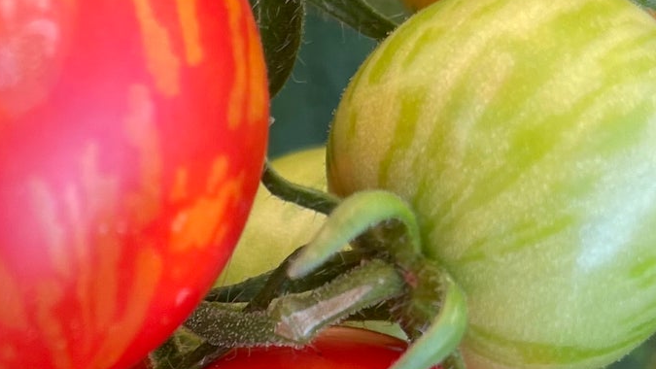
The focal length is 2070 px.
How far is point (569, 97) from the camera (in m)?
0.15
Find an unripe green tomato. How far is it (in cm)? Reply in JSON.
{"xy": [541, 165], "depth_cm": 14.9}
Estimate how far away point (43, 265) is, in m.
0.14
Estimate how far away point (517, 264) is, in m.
0.15
